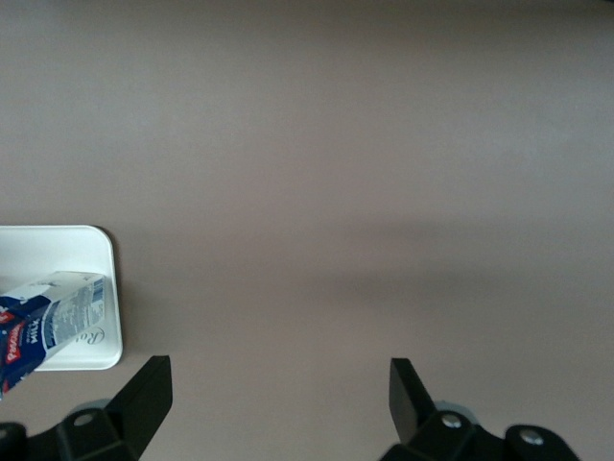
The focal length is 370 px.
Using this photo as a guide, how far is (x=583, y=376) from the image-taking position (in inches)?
23.25

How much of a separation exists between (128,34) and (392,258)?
1.544 feet

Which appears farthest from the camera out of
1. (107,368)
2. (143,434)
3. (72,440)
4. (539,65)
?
(107,368)

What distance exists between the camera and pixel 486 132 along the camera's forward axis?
0.515m

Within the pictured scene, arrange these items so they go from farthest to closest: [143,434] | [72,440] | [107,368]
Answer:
[107,368]
[143,434]
[72,440]

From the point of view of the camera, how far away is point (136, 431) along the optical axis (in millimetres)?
119

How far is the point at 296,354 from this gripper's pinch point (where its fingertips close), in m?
0.427

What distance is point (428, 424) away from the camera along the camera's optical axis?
10.4 cm

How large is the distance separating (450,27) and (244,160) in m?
0.328

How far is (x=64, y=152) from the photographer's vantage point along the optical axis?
0.505m

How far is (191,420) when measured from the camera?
0.587 metres

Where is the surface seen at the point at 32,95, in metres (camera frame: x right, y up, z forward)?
(-0.370, 0.182, 0.490)

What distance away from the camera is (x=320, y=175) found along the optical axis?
1.707 ft

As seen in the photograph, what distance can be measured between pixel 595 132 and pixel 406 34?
0.991 ft

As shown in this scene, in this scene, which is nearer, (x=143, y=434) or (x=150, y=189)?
(x=143, y=434)

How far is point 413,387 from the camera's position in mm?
122

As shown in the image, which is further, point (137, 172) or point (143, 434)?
point (137, 172)

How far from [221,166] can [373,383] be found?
1.325ft

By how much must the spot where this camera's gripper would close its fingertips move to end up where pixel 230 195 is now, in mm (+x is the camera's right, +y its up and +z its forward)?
(-100, 111, 359)

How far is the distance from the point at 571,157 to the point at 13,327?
721 millimetres

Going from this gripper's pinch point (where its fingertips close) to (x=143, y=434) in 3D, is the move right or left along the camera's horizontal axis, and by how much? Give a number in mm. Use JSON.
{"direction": "left", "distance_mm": 45}

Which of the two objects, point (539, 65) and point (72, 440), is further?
point (539, 65)

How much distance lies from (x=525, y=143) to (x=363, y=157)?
9.08 inches

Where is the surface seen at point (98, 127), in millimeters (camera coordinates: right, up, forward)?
(-287, 142, 500)

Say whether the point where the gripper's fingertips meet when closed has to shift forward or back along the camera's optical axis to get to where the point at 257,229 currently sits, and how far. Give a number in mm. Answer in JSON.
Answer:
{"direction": "forward", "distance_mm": 368}

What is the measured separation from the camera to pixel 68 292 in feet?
1.512

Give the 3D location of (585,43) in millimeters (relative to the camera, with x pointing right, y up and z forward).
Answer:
(373, 254, 497)
